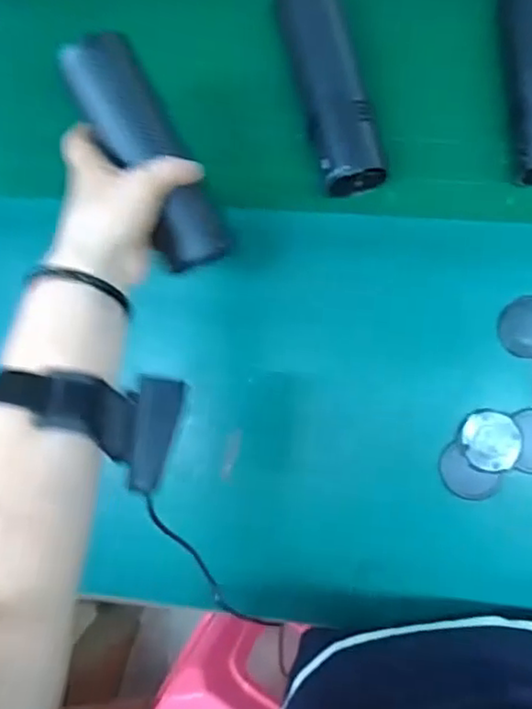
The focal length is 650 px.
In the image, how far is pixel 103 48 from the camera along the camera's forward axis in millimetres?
480

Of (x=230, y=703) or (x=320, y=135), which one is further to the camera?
(x=230, y=703)

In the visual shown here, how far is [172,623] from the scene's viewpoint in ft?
4.33

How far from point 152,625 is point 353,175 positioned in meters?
1.10

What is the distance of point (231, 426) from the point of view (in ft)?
1.88

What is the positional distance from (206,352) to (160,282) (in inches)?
2.76

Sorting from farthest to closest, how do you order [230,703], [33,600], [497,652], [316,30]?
[230,703], [316,30], [497,652], [33,600]

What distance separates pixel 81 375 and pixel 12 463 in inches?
2.45

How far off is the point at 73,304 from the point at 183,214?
129 mm

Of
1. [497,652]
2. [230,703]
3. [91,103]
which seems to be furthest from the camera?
[230,703]

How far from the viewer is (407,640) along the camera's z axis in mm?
434

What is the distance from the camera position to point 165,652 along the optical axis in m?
1.30

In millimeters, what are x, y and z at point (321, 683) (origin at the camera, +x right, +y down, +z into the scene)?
(39, 233, 444)

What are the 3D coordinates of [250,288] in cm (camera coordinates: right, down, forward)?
(-1.1, -5.6, 57.3)

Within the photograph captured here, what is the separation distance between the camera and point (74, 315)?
394 millimetres

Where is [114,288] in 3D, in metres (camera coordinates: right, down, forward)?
(-0.090, -0.039, 0.412)

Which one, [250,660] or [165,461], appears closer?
[165,461]

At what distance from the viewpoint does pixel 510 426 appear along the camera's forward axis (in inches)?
19.76

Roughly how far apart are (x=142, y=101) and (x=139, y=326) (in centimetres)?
16.5

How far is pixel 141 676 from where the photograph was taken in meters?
1.29

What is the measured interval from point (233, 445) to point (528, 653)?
0.947ft

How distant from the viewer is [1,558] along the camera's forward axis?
1.064 feet

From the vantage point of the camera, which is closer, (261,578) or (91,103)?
(91,103)
